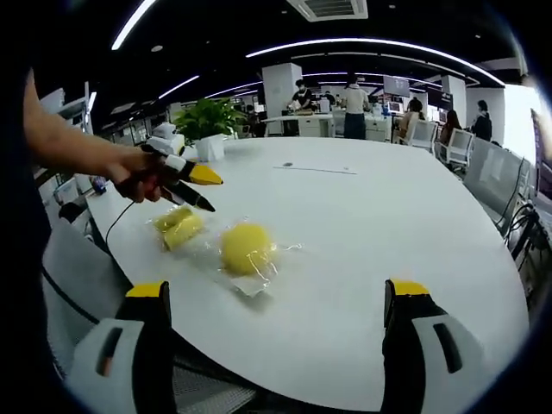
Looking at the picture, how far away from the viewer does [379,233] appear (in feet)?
0.961

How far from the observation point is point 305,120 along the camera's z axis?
9.732 ft

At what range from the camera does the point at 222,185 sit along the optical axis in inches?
21.98

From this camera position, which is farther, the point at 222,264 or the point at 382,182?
the point at 382,182

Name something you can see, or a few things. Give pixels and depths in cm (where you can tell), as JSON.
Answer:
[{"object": "square block", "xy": [178, 227], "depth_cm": 32.0}, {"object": "round block", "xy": [246, 249], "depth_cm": 24.6}, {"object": "flat cable cover", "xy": [315, 169]}, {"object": "potted plant", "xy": [208, 125], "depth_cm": 75.4}, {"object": "white table", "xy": [388, 224], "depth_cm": 30.8}]

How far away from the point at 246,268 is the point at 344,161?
1.803 ft

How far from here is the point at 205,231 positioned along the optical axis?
0.358m

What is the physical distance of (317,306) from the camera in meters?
0.196

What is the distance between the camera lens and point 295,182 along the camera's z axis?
1.698 feet

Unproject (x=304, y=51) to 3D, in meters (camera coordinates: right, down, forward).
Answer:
(0.757, -4.182, 3.640)

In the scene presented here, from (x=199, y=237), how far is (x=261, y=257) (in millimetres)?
168

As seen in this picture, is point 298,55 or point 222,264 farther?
point 298,55

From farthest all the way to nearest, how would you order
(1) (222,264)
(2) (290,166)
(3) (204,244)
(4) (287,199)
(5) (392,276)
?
(2) (290,166) > (4) (287,199) > (3) (204,244) > (1) (222,264) > (5) (392,276)

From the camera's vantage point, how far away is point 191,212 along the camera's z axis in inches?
13.79

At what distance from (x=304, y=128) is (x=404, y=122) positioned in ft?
5.732

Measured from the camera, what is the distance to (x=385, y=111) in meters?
3.888

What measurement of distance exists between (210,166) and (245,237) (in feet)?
1.995

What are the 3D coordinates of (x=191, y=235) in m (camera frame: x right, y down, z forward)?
(-0.178, 0.065, 0.342)
